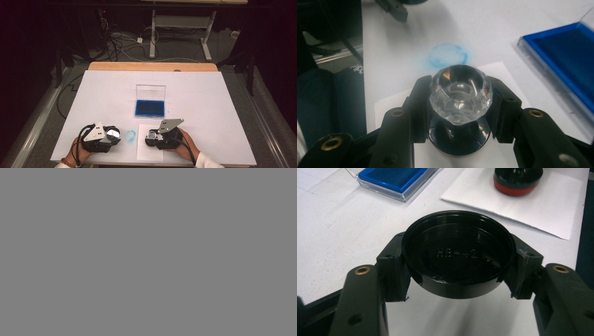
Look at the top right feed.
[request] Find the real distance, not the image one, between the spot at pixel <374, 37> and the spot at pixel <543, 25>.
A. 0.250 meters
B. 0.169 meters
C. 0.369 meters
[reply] A
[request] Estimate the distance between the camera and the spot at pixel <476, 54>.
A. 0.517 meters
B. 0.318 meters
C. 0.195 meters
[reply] C
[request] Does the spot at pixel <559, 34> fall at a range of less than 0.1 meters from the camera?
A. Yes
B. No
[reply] B
